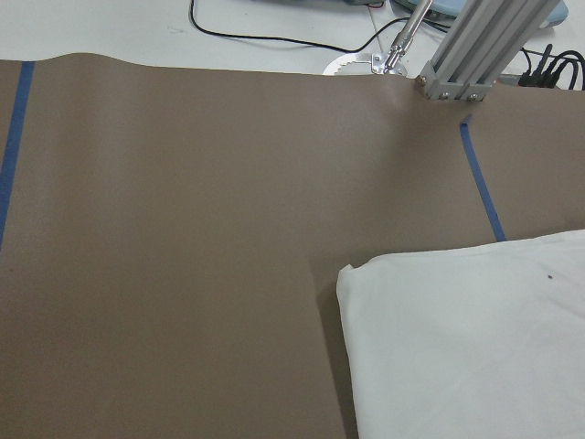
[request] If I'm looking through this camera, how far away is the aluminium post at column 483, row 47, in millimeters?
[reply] It's roughly 376mm from the lens.
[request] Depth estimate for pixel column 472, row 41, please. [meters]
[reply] The depth is 0.369m.
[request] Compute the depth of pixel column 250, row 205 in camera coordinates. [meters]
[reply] About 0.341m.
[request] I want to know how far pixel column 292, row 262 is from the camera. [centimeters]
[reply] Its depth is about 32.6cm.
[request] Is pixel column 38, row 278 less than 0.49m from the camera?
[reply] Yes
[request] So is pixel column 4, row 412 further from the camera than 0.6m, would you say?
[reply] No
